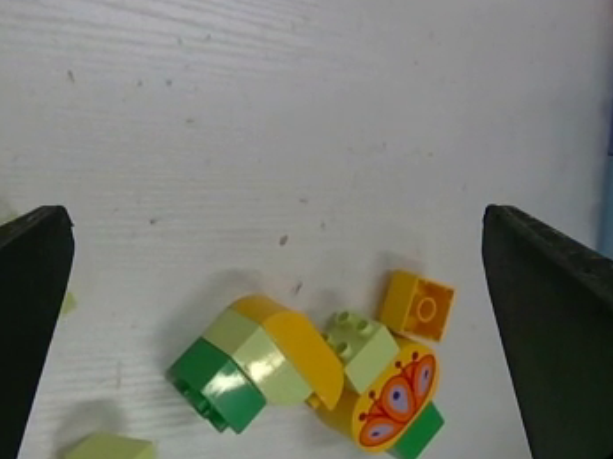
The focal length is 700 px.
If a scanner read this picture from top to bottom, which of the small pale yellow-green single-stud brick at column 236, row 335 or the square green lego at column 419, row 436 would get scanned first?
the small pale yellow-green single-stud brick
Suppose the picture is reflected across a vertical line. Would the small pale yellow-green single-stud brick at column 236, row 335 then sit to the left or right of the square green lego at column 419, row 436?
right
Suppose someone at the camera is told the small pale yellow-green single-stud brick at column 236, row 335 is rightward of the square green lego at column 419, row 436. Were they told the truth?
no
